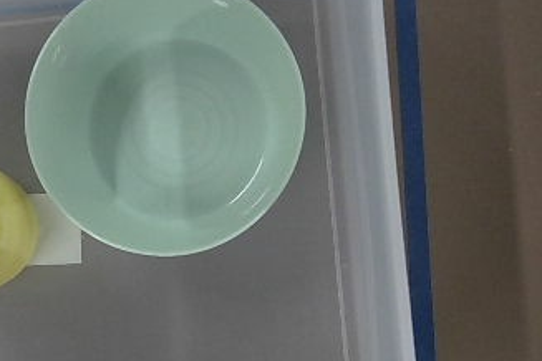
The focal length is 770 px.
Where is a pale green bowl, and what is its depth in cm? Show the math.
Pixel: (168, 105)
Edge pixels: (27, 115), (304, 115)
Size in the image = 304 − 27 = 277 px
True size ≈ 11.9 cm
Depth = focal length × true size / size in the image = 770 × 11.9 / 277 = 33.1 cm
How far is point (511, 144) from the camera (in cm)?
36.0
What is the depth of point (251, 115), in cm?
36.3
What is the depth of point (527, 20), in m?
0.36
